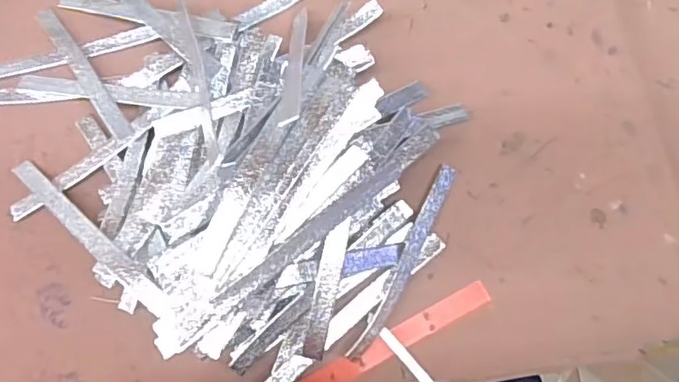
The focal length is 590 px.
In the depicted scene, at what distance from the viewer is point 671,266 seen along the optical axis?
29.0 cm

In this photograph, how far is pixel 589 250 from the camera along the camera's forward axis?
28.8 cm

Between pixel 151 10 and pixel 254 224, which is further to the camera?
pixel 151 10

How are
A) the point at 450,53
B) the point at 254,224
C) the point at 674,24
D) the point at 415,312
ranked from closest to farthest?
1. the point at 254,224
2. the point at 415,312
3. the point at 450,53
4. the point at 674,24

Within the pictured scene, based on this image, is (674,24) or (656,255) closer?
(656,255)

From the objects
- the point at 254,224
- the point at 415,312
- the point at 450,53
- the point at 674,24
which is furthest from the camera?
the point at 674,24

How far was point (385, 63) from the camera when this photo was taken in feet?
0.970

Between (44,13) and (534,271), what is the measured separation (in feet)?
0.894

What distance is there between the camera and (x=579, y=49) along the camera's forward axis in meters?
0.307

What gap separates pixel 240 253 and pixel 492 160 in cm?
13.7

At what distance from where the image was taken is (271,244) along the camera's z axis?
23.0cm

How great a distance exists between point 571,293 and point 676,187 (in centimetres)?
7.7

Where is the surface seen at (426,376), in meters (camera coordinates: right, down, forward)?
(0.037, 0.081, 0.269)

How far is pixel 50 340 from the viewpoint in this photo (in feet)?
0.851

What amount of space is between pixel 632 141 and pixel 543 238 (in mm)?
67

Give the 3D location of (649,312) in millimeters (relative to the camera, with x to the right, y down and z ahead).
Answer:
(139, 54, 284)

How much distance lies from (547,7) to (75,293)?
273 millimetres

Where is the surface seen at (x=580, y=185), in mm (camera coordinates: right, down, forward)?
(115, -3, 293)

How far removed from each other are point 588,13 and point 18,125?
0.294 meters

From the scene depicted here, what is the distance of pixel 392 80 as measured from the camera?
294mm

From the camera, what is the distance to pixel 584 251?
287mm

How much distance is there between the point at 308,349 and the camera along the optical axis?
0.248 m

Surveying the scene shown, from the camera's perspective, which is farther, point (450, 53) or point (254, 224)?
point (450, 53)
